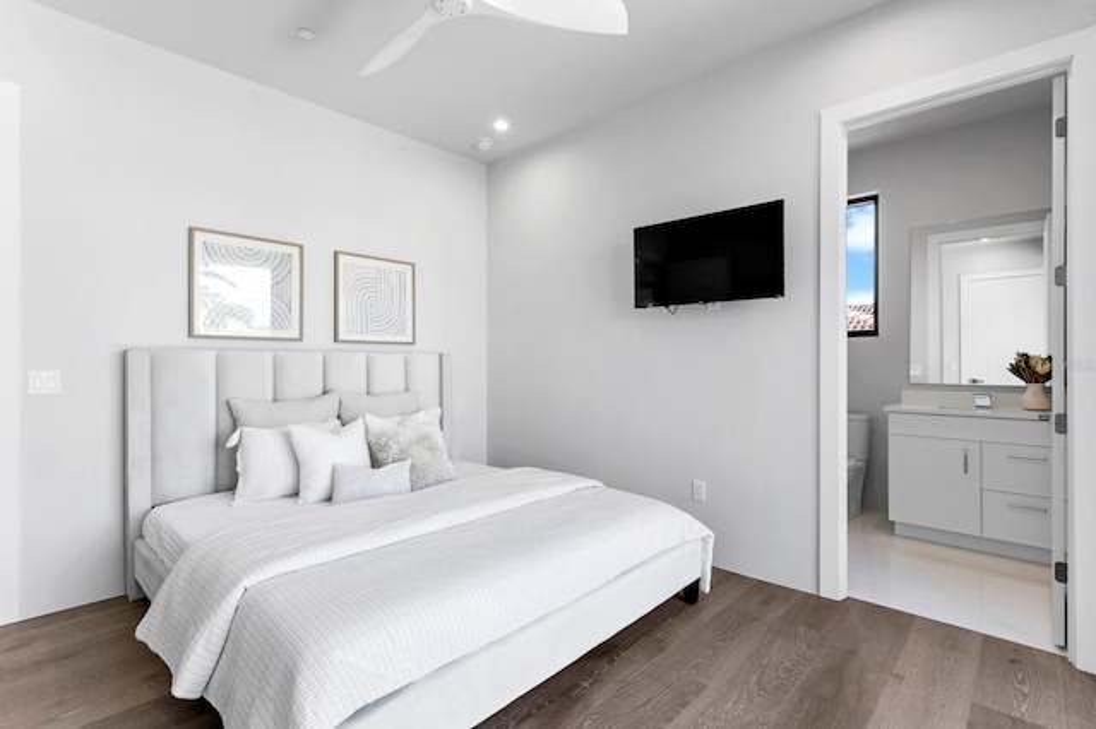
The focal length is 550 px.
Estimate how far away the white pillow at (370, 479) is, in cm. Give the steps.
Opposite edges: (331, 485), (411, 480)
Actual span ≈ 38.3 cm
Span in the image = √((411 − 331)² + (485 − 480)²) = 80 px
Depth = focal length × actual span ÷ span in the image = 550 × 38.3 ÷ 80 = 263.3 cm
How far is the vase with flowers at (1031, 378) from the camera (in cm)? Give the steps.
Opposite edges: (1029, 353), (1029, 411)
Actual span ≈ 35.6 cm
Span in the image = 411 − 353 = 58 px
Depth = focal length × actual span ÷ span in the image = 550 × 35.6 ÷ 58 = 337.6 cm
